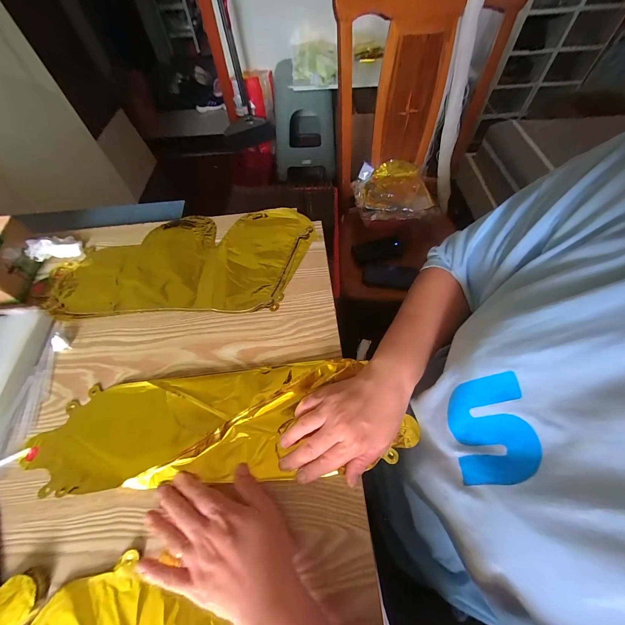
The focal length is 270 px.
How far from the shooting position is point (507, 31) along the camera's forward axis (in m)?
0.881

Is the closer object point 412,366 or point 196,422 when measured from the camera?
point 412,366

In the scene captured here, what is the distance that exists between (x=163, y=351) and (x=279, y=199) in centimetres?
74.6

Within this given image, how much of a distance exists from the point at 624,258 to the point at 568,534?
0.164 m

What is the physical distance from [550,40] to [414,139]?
5.811 feet

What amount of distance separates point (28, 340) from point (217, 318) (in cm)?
27.2

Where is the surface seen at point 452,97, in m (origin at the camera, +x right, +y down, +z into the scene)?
(0.441, -0.678, 0.879)

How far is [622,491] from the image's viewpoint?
0.144 meters

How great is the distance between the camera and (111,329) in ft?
1.338

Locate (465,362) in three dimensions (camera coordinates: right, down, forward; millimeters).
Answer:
(129, 43, 234)

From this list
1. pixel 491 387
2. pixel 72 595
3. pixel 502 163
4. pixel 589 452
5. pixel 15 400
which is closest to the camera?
pixel 589 452

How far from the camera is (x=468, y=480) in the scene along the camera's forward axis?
0.706ft

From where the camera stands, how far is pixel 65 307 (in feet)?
1.394

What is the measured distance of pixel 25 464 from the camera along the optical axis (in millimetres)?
317

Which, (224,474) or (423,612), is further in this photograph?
(423,612)

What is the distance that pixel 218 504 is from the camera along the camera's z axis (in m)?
0.266

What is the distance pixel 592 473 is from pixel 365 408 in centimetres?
16.1

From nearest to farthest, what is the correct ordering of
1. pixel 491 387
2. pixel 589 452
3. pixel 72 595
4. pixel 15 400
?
pixel 589 452
pixel 491 387
pixel 72 595
pixel 15 400

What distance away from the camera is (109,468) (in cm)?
31.2

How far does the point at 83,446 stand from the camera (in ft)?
1.070

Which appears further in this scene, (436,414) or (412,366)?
(412,366)

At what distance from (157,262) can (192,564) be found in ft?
1.349

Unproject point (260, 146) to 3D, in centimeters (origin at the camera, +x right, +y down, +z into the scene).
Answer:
(-33.4, -106.3, 176.0)
